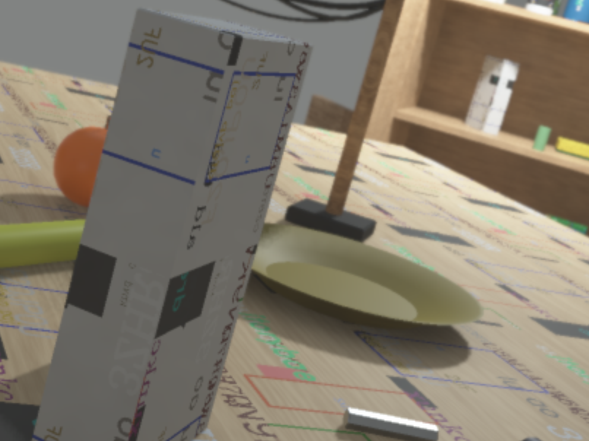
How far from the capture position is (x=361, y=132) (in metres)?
0.92

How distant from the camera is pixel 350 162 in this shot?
924 millimetres

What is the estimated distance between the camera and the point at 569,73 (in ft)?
8.55

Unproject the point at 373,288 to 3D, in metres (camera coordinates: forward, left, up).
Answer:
(0.767, -0.056, -0.049)

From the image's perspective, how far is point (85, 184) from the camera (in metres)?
0.75

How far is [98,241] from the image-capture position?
0.37 metres

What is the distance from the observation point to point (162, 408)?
15.71 inches

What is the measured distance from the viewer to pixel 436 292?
0.77 meters

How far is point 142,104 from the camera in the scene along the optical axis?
35.7 centimetres

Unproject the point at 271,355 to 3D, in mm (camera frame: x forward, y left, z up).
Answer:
(580, 13, -74)

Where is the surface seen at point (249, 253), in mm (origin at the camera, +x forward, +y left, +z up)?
(438, 19, -14)

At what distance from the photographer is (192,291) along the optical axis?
387 millimetres
